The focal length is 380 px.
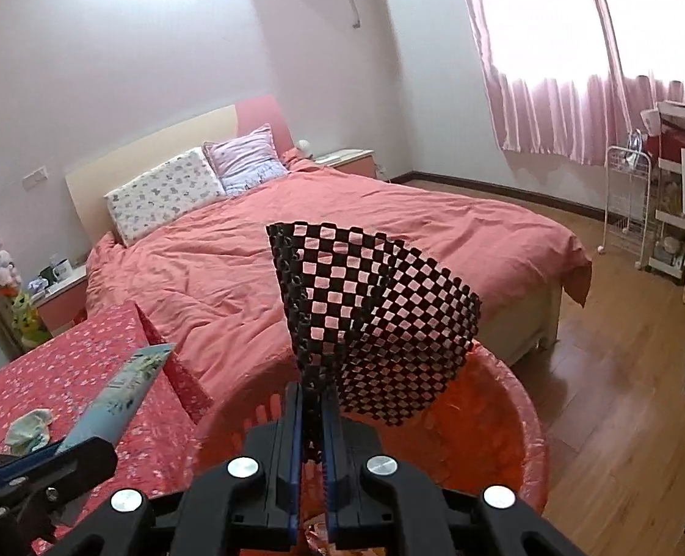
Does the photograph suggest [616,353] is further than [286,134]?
No

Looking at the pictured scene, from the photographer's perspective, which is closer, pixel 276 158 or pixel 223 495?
pixel 223 495

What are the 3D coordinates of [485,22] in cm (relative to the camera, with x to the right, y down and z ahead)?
(91.8, -159.9, 182.7)

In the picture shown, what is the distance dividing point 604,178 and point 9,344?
375.4cm

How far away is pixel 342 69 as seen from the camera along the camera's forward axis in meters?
2.534

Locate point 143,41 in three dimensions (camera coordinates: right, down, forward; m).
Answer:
(-1.190, -1.504, 1.763)

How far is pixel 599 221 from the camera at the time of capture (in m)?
1.869

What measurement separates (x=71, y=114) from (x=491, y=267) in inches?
91.71

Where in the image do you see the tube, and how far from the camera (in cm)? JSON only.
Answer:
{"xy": [124, 392], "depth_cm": 13.9}

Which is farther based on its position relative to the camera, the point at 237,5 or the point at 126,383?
the point at 237,5

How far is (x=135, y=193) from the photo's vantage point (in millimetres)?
1847

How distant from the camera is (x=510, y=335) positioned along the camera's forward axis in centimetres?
99.3

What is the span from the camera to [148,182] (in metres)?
1.881

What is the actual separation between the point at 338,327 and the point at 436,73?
2865 mm

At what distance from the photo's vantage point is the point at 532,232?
0.949m

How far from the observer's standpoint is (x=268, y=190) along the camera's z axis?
77.24 inches

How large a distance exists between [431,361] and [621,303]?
1.606 metres

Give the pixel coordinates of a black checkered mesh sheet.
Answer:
(375, 318)

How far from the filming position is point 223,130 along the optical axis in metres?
2.150
